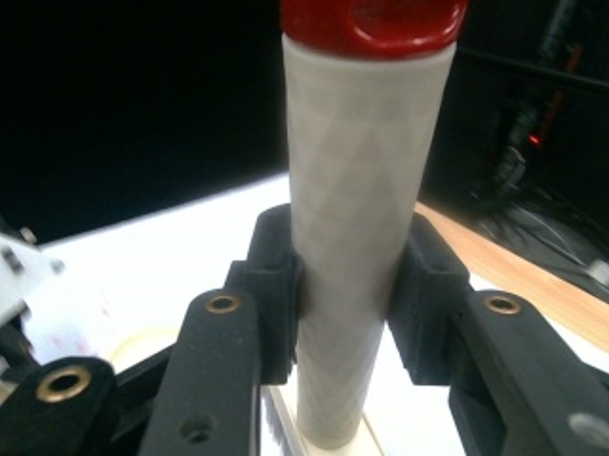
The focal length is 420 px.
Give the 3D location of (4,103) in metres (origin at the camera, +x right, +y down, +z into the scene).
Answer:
(-0.443, -0.185, 0.609)

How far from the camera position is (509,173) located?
173.7 cm

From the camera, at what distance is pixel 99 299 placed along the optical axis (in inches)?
13.96

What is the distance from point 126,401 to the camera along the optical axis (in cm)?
6.4

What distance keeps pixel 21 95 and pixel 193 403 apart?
0.732m

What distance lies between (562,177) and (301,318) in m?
2.007

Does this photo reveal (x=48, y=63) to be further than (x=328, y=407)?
Yes

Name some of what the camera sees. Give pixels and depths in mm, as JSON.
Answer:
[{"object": "red cap", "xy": [368, 19], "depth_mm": 52}]

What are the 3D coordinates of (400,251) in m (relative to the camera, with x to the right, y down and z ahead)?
(0.020, 0.005, 0.084)

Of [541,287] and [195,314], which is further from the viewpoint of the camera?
[541,287]

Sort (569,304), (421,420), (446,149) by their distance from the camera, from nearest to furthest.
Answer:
1. (421,420)
2. (569,304)
3. (446,149)

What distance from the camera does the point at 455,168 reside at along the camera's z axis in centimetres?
148.9

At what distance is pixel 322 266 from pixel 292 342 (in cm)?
1.7

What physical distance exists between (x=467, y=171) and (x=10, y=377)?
4.975ft

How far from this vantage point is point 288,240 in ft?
0.288

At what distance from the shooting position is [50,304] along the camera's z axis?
1.133 feet

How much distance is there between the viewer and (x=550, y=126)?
176.3 cm

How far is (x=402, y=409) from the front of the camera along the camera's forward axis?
28.7 centimetres
